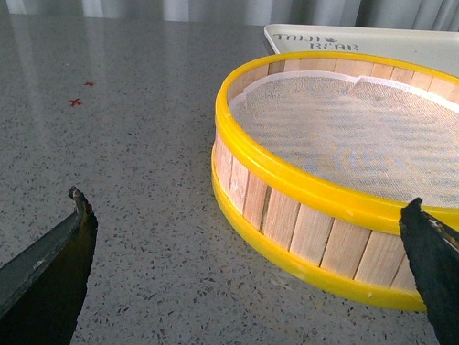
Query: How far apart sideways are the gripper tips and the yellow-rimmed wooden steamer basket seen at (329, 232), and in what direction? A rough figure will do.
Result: right 2 in
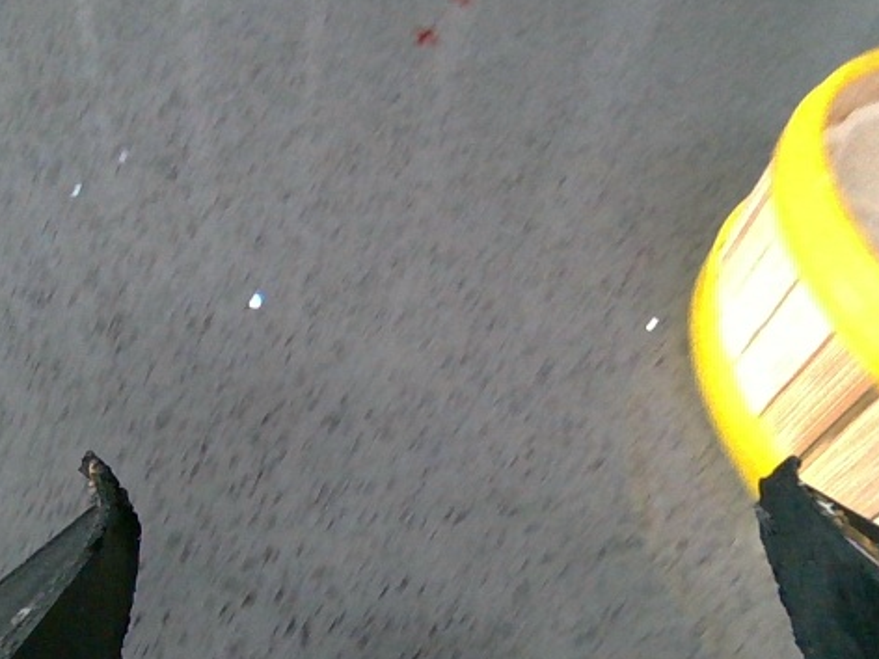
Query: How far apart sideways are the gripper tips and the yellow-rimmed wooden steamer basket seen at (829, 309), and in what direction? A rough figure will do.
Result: right 4 in
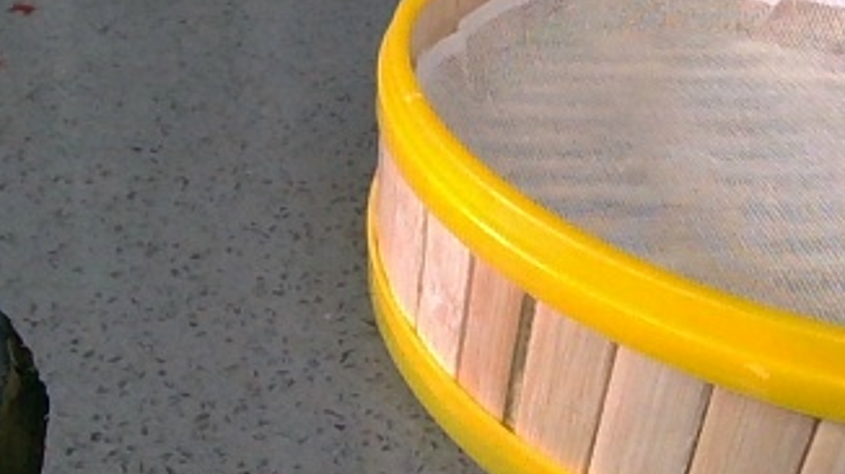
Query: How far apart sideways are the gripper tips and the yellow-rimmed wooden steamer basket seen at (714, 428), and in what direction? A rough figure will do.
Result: right 2 in
